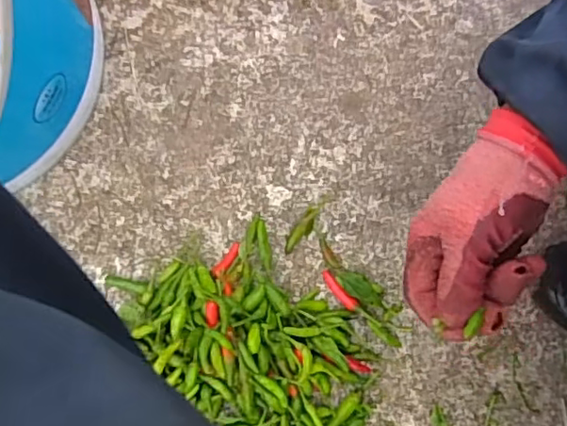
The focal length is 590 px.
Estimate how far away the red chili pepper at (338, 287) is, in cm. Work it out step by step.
Edge pixels: (322, 273), (355, 310)
Actual size ≈ 4.0 cm
Size in the image = sqrt((355 - 322)^2 + (310 - 273)^2) = 50 px
Distance from the camera = focal length * actual size / size in the image = 590 * 4.0 / 50 = 47.2 cm
